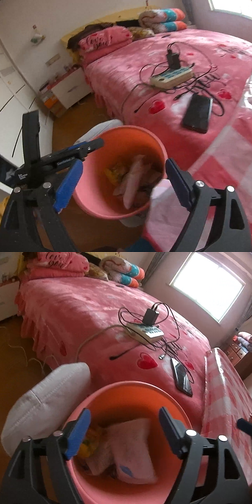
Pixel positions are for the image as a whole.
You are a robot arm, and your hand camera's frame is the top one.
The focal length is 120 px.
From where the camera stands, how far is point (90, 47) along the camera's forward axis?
42.15 inches

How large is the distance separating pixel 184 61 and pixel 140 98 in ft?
1.16

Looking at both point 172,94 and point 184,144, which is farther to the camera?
point 172,94

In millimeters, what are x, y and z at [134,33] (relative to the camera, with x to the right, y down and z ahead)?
(118, -1228, 1234)

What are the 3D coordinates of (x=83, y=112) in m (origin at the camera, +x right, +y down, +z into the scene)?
(-0.532, -0.169, 1.417)

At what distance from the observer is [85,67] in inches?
49.98

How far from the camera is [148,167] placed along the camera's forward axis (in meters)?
0.34

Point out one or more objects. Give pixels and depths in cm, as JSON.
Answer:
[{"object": "white nightstand", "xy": [66, 91], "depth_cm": 141.6}]

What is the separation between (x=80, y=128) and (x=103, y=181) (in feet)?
3.33

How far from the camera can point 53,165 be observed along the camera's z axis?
13.7cm

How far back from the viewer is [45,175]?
0.13 metres

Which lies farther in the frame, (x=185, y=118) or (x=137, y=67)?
(x=137, y=67)

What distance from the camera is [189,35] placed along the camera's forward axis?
84.1cm

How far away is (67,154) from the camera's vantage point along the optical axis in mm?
148

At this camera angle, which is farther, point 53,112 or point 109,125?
point 53,112

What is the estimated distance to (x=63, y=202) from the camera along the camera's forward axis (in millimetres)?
64

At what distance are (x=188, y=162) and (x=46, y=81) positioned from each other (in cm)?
208.2

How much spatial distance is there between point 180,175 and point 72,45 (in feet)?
5.21
